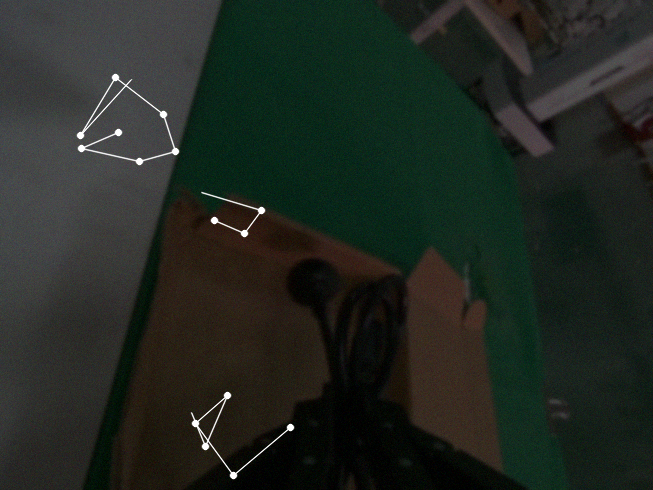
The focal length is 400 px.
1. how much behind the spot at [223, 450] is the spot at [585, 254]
134.2 inches
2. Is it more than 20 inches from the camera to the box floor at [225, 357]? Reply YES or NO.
NO
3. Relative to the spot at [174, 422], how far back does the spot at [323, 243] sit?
2.5 inches
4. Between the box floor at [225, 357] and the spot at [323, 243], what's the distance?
4.1 inches
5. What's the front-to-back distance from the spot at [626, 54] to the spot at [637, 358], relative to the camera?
57.0 inches
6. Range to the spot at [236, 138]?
13.6 inches
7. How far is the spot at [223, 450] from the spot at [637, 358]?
182.6 inches
